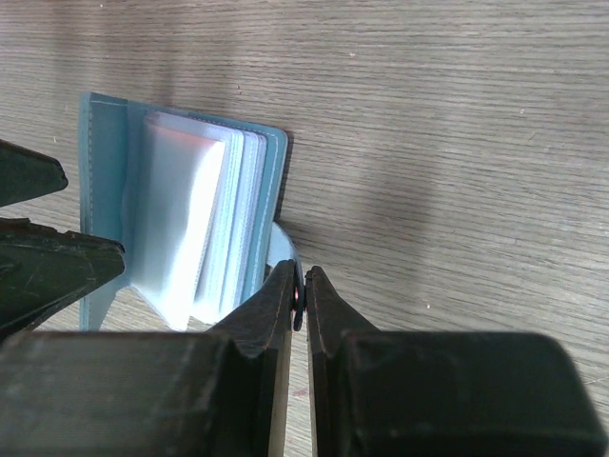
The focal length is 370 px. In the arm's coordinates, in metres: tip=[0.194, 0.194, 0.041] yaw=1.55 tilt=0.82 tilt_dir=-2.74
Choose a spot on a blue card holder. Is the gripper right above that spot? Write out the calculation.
Blue card holder: at (110, 126)
Spot straight below the gripper: (324, 259)
Error right in the image: about -0.095 m
Error up in the image: about 0.062 m
Image right, in the arm's axes = (cos(yaw), sin(yaw)) = (cos(1.55), sin(1.55)) = (0.021, 1.000)
Image up, in the arm's axes = (-sin(yaw), cos(yaw)) = (-1.000, 0.021)
Move = error right * image right + error up * image up = -0.095 * (0.021, 1.000) + 0.062 * (-1.000, 0.021) = (-0.064, -0.094) m
Goal = tip + move = (0.194, 0.194) + (-0.064, -0.094) = (0.130, 0.100) m
Length of the move = sqrt((-0.064)^2 + (-0.094)^2) = 0.114 m
Lined up (within 0.02 m)? 0.114 >= 0.02, so no
